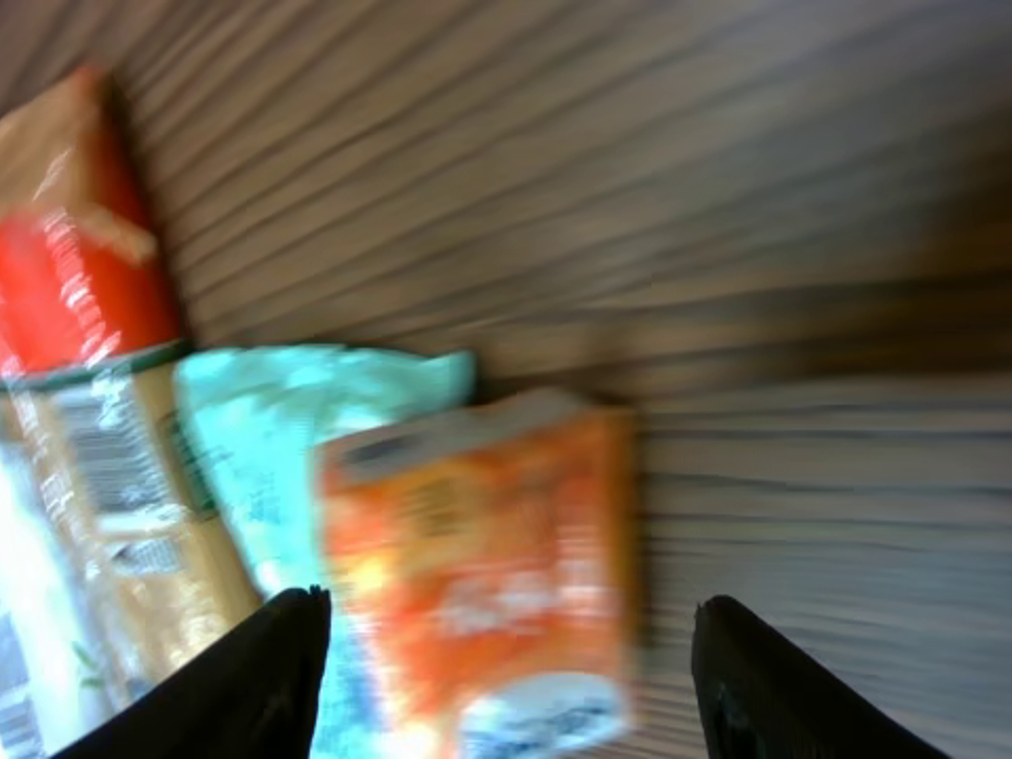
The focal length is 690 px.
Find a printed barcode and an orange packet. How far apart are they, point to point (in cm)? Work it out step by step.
Printed barcode: at (110, 441), depth ≈ 18.7 cm
Orange packet: at (477, 494), depth ≈ 11.5 cm
Gap across the image ≈ 10.5 cm
Depth gap = 18.7 − 11.5 = 7.2 cm
Straight-line distance = √(gap across the image² + depth gap²) = √(10.5² + 7.2²) = 12.7 cm
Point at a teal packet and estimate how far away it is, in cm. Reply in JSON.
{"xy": [270, 401], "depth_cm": 15.9}
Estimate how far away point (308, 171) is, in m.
0.16
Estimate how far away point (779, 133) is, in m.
0.11
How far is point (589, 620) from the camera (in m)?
0.13
